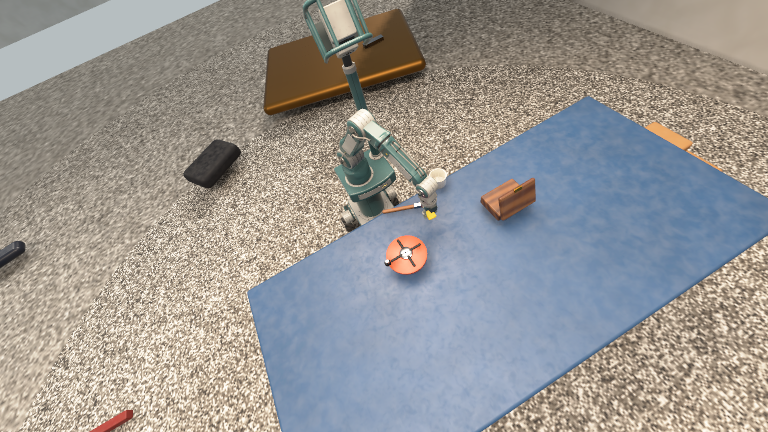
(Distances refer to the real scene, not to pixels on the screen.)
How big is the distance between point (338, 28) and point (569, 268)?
127.6 centimetres

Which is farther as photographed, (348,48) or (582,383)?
(582,383)

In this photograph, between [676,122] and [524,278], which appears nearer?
[524,278]

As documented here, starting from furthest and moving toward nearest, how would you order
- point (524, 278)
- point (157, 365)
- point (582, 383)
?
1. point (157, 365)
2. point (582, 383)
3. point (524, 278)

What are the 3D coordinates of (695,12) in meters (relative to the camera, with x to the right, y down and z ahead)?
(2.839, -1.854, 2.618)

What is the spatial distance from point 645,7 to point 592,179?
9.922ft

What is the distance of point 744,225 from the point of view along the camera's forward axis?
3.640ft

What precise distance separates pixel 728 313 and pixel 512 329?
1622 mm

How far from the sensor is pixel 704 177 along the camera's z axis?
4.051 ft

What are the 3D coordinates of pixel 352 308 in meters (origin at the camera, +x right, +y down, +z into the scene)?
(-0.137, 0.401, 1.246)

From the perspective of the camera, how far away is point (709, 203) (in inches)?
46.31

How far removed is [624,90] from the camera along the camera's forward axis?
264.8 cm

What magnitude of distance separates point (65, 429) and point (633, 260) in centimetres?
367.6

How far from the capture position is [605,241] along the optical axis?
1181mm

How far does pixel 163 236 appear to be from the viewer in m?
2.857

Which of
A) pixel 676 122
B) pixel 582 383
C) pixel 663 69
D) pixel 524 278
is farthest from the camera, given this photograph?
pixel 663 69

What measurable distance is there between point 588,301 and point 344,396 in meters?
0.986

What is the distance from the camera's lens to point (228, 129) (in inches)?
140.35

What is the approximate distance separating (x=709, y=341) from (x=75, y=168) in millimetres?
6437

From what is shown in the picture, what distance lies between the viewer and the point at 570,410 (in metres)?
1.583

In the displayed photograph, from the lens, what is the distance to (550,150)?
4.788 ft

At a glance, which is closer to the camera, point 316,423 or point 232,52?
point 316,423

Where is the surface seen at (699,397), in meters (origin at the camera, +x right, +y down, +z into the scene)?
(1.656, 0.953, 1.508)
